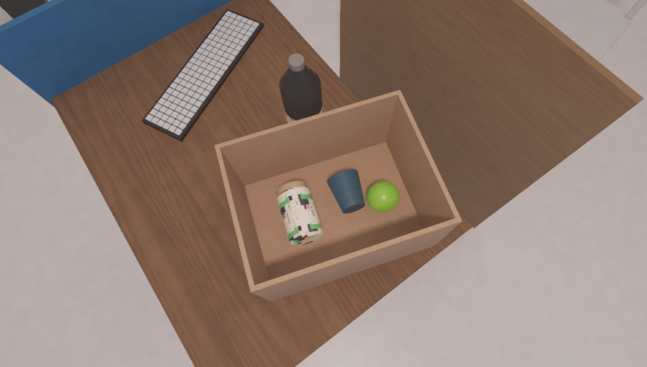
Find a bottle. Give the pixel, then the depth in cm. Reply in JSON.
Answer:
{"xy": [300, 90], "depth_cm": 77.6}

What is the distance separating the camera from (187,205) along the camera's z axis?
970 mm

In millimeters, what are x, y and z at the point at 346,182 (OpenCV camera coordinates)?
(54, -2, 892)

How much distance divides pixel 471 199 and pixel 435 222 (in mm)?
850

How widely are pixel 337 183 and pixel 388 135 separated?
19.1cm

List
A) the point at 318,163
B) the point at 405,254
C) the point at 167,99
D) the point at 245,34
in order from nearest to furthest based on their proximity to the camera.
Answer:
the point at 405,254
the point at 318,163
the point at 167,99
the point at 245,34

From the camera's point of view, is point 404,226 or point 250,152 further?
point 404,226

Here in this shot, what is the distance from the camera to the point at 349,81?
6.341 feet

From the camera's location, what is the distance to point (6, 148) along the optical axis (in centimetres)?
194.6

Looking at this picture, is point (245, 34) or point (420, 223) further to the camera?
point (245, 34)

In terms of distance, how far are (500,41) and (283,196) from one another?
67.4 centimetres

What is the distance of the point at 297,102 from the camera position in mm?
794

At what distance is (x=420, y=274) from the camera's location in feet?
5.436

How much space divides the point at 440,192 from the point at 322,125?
0.280m

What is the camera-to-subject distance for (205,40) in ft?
3.714

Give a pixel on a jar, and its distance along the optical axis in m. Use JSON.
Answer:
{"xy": [298, 213], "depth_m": 0.865}

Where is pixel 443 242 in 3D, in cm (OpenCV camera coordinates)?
(28.5, 13.9, 91.4)

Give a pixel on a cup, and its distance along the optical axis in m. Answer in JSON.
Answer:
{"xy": [347, 190], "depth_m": 0.888}

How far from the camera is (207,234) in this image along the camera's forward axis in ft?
3.088

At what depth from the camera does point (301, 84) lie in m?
0.769

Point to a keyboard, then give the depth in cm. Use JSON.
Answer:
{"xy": [203, 75], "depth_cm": 109.2}
